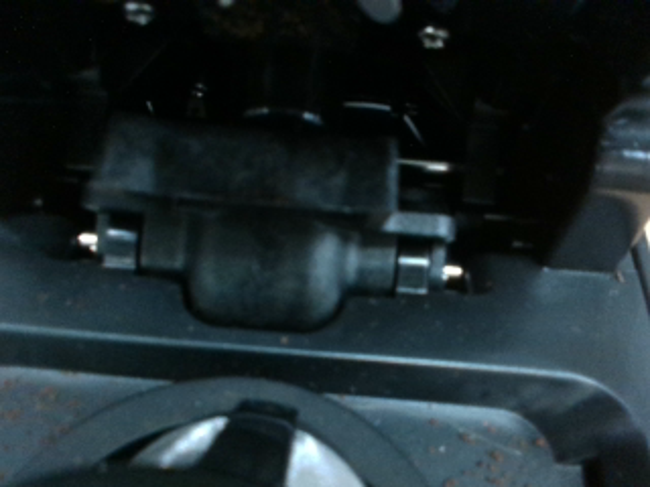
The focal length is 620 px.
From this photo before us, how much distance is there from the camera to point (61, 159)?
10.5 cm

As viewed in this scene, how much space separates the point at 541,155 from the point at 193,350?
0.060 m

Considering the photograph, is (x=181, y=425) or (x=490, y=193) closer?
(x=181, y=425)

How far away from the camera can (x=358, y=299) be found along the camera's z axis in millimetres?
91

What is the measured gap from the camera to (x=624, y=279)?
0.313ft

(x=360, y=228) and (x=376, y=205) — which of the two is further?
(x=360, y=228)

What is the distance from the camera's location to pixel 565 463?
8.7cm

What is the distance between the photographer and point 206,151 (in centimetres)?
6.6

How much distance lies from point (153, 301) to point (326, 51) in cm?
4.6

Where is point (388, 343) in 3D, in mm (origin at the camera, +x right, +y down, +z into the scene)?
(8, 14, 87)

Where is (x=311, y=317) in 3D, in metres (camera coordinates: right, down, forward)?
(-0.003, 0.011, 0.088)

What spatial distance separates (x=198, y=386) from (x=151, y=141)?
3.4cm

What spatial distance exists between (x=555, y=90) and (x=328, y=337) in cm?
4.9

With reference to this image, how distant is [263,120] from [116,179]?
35mm

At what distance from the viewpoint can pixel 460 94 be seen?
0.106 metres

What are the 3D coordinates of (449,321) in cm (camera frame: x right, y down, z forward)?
(1.7, 1.1, 9.0)

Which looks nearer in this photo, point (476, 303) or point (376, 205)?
point (376, 205)

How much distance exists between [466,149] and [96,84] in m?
0.061

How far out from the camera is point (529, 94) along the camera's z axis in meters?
0.094

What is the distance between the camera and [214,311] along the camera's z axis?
0.088 metres

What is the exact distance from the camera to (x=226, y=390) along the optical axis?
0.082 metres
